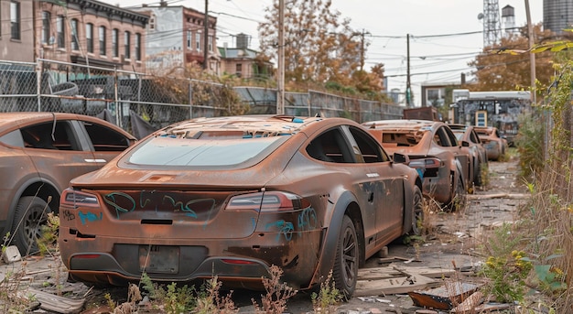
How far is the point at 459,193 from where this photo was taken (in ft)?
38.5

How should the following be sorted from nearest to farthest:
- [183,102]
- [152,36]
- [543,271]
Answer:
[543,271] → [183,102] → [152,36]

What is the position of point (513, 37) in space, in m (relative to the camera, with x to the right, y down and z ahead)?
(21.03, -11.13, 66.06)

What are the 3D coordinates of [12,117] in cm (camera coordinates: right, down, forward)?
(-311, -45, 806)

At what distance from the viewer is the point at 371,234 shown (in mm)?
6516

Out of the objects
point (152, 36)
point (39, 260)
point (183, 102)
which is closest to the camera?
point (39, 260)

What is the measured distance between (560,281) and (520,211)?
446cm

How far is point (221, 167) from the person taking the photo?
5.21 meters

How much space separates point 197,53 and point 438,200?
171 ft

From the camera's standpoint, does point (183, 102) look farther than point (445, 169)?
Yes

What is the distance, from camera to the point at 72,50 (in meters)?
40.8

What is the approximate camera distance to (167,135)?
615cm

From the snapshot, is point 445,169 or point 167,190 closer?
point 167,190

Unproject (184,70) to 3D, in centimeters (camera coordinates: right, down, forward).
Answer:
(-323, -273, 2255)

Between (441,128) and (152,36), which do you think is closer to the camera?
(441,128)

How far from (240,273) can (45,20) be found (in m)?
37.1

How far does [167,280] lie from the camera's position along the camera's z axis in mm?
5020

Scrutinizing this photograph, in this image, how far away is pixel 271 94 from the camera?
102 ft

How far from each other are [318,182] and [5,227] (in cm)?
376

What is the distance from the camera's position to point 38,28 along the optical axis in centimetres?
3788

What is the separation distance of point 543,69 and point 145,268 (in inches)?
2285

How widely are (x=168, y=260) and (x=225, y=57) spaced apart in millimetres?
71414

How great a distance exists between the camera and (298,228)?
5039 mm
